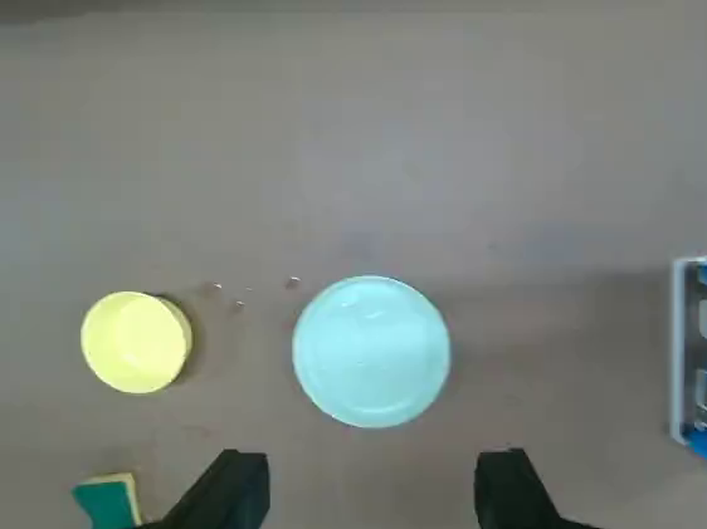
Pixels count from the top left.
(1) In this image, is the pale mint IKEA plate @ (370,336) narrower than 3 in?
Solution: no
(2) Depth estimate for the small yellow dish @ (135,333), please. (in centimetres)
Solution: 58.7 cm
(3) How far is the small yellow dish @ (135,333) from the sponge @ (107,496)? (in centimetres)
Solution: 21.3 cm
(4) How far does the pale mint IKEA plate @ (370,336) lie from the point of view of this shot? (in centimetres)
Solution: 58.6 cm
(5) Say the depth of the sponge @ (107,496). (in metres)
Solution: 0.607 m
